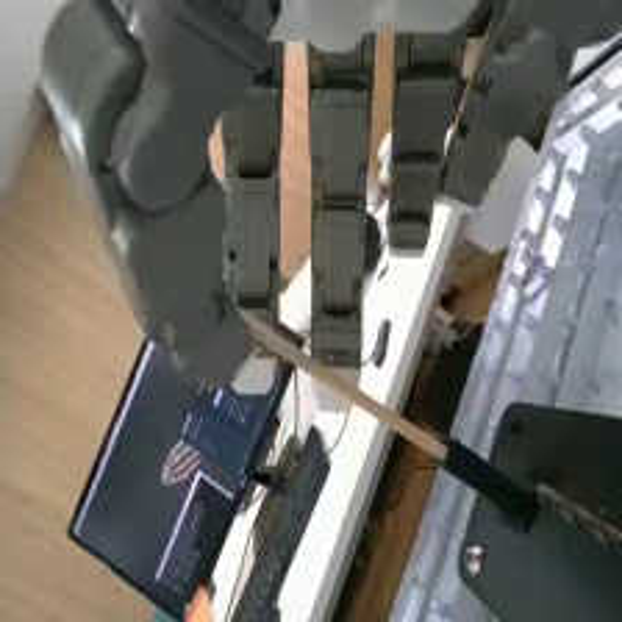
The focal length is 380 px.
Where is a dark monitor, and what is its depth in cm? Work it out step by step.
Location: (167, 484)
Endpoints: (107, 440), (243, 496)
Size in pixels = √((243 − 107)² + (496 − 440)²) = 147 px
True size ≈ 32.6 cm
Distance from the camera = focal length × true size ÷ size in pixels = 380 × 32.6 ÷ 147 = 84.3 cm
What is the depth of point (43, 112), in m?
2.369
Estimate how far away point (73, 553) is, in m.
2.335
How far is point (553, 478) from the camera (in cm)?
14.9
